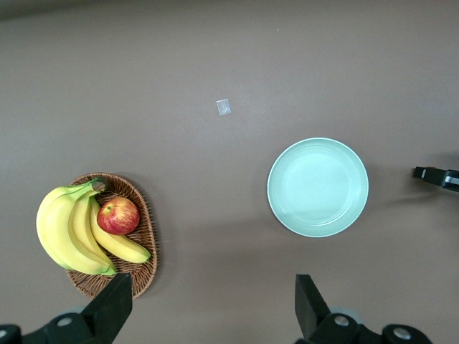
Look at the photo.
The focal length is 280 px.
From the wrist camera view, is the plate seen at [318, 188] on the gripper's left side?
No
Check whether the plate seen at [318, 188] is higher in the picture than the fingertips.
Yes
